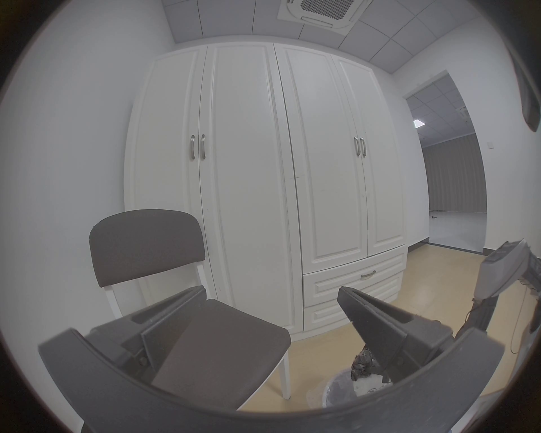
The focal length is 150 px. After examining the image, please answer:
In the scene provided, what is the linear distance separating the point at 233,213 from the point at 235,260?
19.7 cm

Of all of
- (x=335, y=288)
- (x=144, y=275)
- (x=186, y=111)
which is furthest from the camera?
(x=335, y=288)

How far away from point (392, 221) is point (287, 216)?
2.236 feet

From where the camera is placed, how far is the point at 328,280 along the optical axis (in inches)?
25.98

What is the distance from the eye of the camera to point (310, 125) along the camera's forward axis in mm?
614

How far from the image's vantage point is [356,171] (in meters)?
0.67

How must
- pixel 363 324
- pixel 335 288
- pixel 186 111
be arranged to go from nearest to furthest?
pixel 363 324
pixel 186 111
pixel 335 288

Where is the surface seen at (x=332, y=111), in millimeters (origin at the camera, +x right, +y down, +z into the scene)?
(327, -554, 628)

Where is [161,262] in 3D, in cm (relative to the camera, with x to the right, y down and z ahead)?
(-34.9, 14.7, 39.1)

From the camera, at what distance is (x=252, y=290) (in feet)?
2.01

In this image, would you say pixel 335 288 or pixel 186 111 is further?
pixel 335 288

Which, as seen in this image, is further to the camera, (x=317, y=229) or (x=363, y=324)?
(x=317, y=229)

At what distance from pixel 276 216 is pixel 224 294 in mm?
421

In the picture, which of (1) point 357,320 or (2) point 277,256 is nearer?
(1) point 357,320

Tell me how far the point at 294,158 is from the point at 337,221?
35.8 centimetres

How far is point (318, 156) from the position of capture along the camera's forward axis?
2.060 ft

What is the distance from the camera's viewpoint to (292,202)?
24.39 inches

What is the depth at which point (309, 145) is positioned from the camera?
2.029 ft

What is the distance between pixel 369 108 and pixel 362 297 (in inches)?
43.08

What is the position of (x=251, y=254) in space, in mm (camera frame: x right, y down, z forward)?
(-80, 159, 603)

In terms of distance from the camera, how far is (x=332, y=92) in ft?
2.04

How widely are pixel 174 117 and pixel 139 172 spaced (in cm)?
29.7

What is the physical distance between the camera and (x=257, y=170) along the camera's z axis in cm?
58.9
